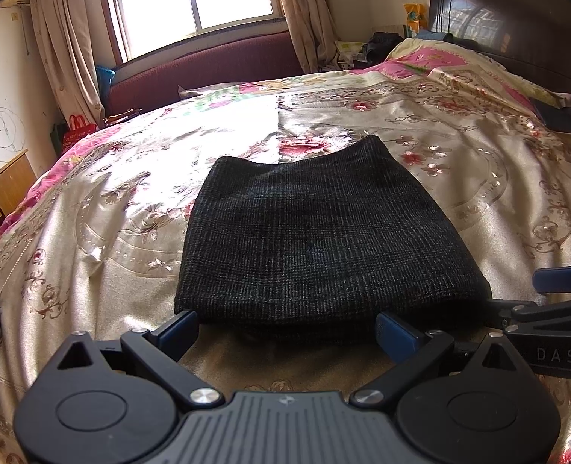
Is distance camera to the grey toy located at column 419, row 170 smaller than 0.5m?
no grey toy in view
Find the bed. Give the pixel, then the depth in metres.
column 96, row 228, 0.33m
Let me know the depth of pixel column 92, row 434. I need it in metres. A rough figure will do. Number only.
0.04
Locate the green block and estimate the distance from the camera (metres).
not in this picture
